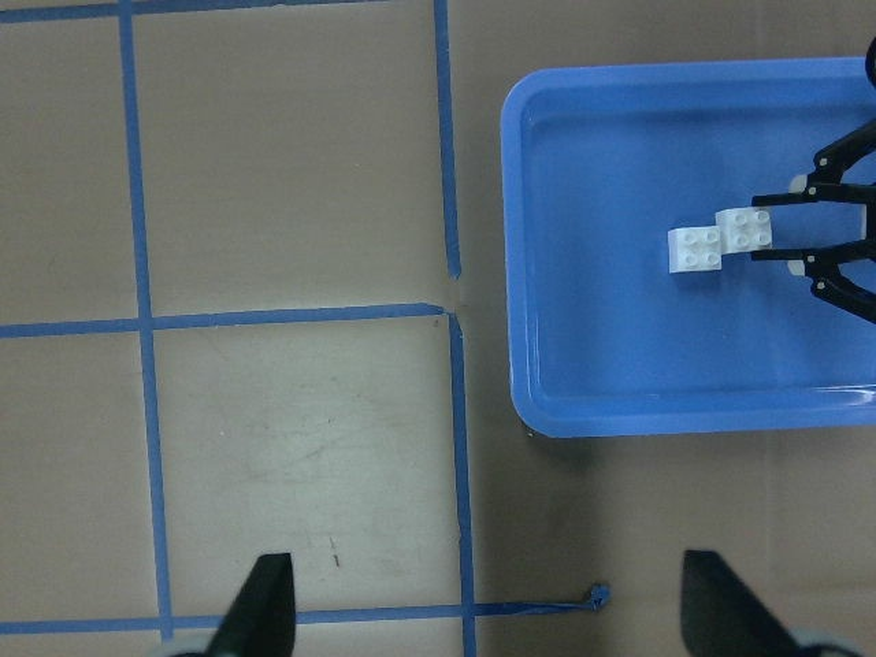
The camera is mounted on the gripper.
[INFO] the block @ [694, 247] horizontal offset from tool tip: 6.8 inches to the right
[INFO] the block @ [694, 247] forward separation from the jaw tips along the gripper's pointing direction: 12.4 inches
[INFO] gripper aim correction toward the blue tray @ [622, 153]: 4.9 inches to the right; 6.2 inches up
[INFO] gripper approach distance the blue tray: 13.4 inches
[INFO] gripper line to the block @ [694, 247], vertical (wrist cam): 3.4 inches up
